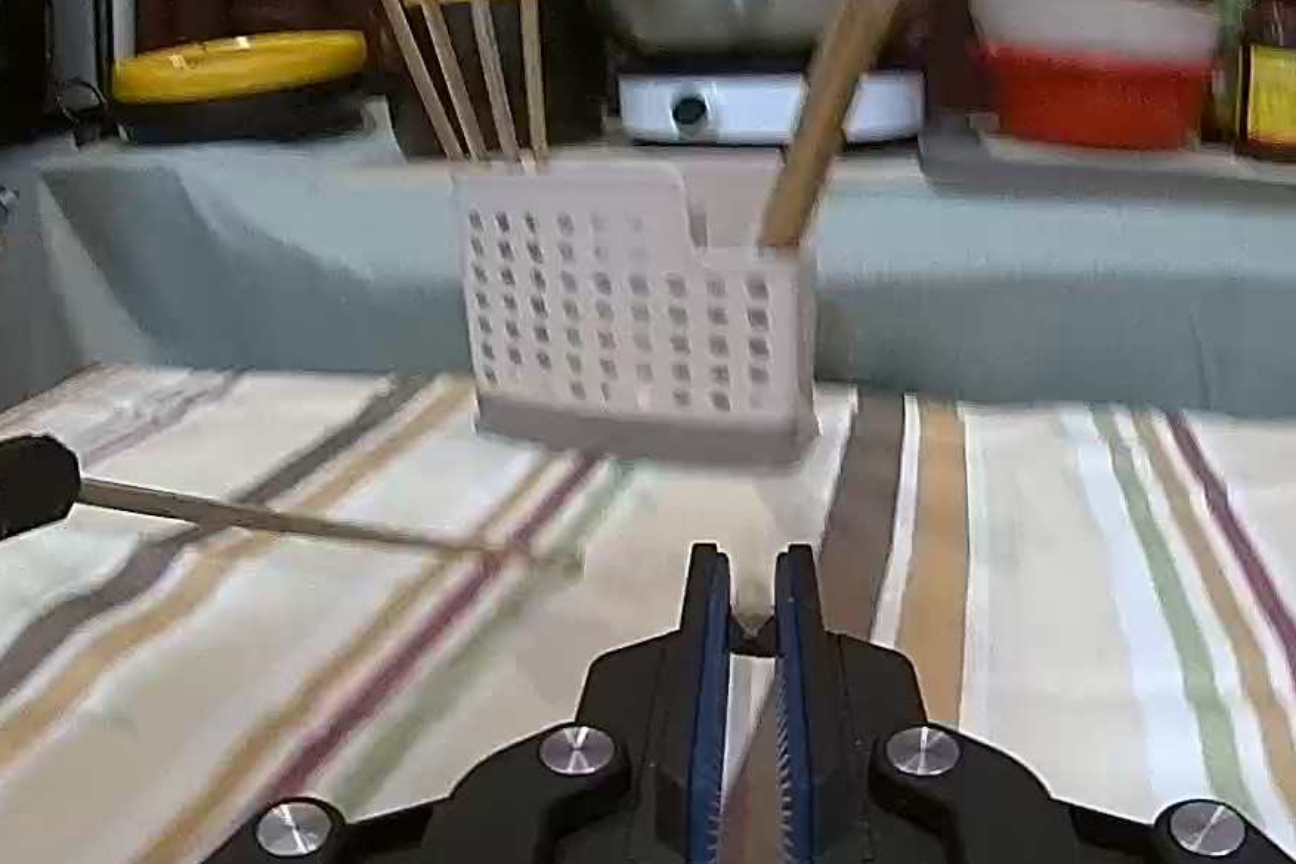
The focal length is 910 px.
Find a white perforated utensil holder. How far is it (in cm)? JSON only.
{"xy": [624, 312], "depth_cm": 43.9}
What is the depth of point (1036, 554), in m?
0.36
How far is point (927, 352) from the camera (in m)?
0.57
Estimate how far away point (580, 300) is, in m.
0.44
